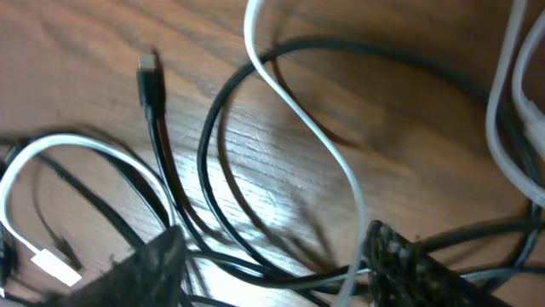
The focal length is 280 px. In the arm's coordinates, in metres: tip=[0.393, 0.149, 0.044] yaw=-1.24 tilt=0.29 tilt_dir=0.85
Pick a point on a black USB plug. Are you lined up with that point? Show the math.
Black USB plug: pixel (152, 92)
Where the gripper would land: (285, 200)
Offset right in the image ~ -0.072 m
Offset up in the image ~ 0.056 m
Image right, in the arm's axes = (cos(yaw), sin(yaw)) = (cos(-1.24), sin(-1.24)) = (0.325, -0.946)
Image up, in the arm's axes = (-sin(yaw), cos(yaw)) = (0.946, 0.325)
Move = offset right * image right + offset up * image up = -0.072 * (0.325, -0.946) + 0.056 * (0.946, 0.325) = (0.030, 0.086) m
Goal = tip + move = (0.393, 0.149) + (0.030, 0.086) = (0.423, 0.235) m
Length of the move = sqrt(0.030**2 + 0.086**2) = 0.091 m
Lined up (within 0.02 m)? 0.091 >= 0.02, so no
